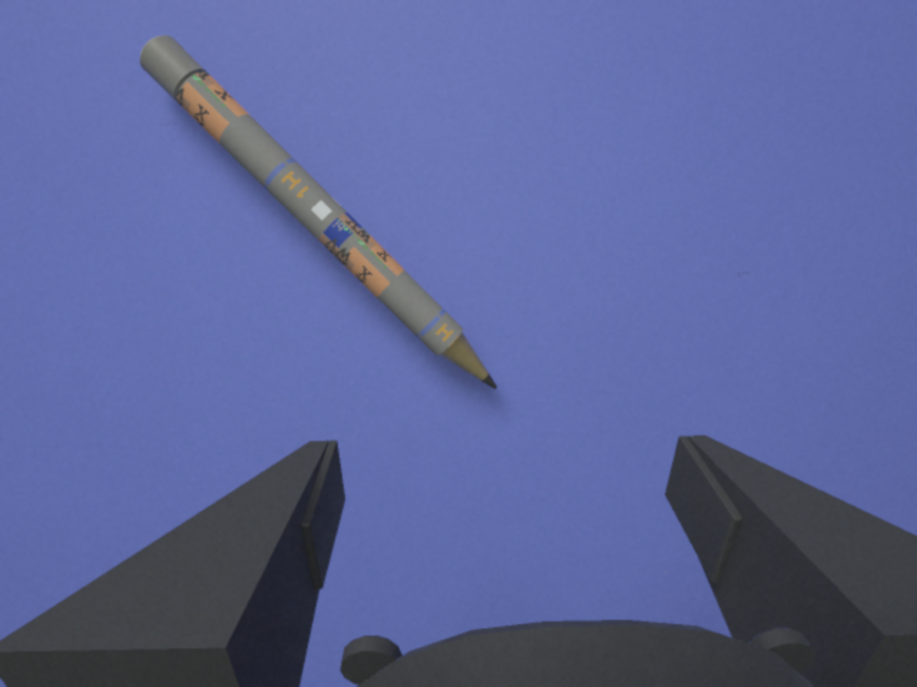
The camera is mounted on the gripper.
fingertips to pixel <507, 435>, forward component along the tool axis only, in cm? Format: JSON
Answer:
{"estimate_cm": 5.9}
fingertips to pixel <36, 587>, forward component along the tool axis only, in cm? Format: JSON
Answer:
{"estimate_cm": 5.0}
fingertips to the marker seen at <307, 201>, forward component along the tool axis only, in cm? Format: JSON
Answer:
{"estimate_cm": 6.7}
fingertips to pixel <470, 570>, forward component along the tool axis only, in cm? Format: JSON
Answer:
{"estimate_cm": 4.8}
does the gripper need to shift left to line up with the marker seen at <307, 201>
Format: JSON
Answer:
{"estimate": true}
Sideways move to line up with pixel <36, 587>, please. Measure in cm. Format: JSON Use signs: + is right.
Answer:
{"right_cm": -16.0}
